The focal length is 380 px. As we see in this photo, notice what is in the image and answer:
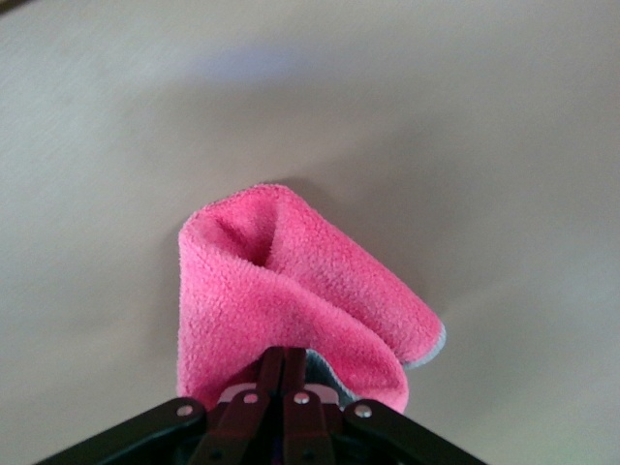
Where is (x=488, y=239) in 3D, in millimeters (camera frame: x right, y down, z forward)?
(91, 3, 192)

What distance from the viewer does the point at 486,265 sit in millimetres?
197

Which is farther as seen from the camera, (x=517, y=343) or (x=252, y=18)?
(x=517, y=343)

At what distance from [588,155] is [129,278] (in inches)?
8.96

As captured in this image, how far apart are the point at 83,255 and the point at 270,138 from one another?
8.9 cm

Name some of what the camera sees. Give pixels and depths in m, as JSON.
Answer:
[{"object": "cloth", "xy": [291, 292], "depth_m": 0.143}]

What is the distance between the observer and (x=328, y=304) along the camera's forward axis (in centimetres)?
15.0

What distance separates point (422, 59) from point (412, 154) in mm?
39

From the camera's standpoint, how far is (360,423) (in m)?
0.103

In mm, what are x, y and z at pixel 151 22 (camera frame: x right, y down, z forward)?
(-56, -74, 130)

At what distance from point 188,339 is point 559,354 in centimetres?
22.4

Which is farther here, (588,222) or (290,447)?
(588,222)

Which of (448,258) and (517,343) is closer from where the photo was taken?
(448,258)

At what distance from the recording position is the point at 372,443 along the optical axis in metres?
0.099

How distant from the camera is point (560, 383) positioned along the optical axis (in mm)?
242

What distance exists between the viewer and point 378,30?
0.483 ft

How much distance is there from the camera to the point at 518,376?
0.759 feet

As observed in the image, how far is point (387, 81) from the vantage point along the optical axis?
0.155 meters
